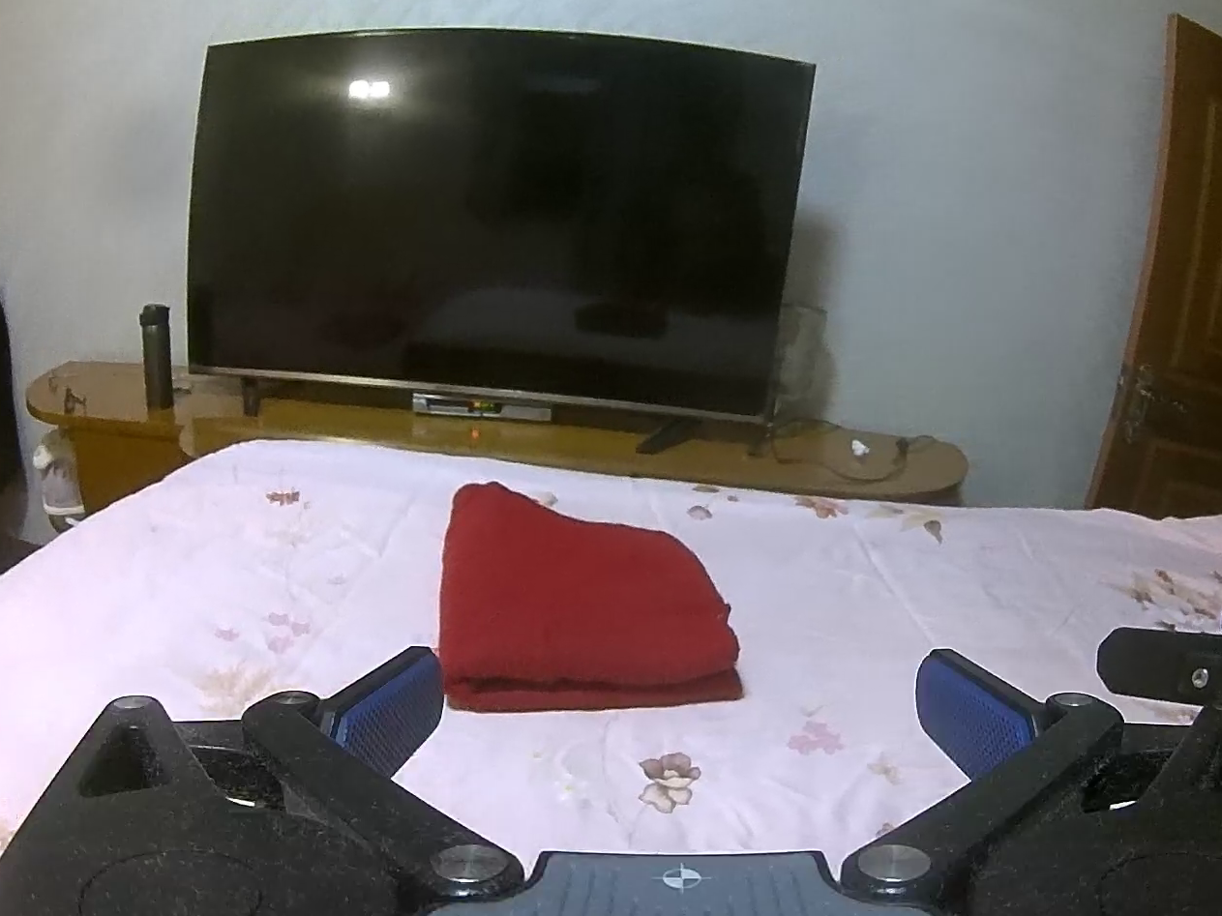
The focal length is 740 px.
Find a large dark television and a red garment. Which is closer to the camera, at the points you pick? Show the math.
Large dark television: at (518, 216), depth ≈ 118.4 cm
Red garment: at (561, 613), depth ≈ 49.9 cm
Depths: 49.9 < 118.4
Closer: red garment
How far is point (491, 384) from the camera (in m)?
1.29
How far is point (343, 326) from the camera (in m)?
1.22
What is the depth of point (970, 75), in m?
1.37
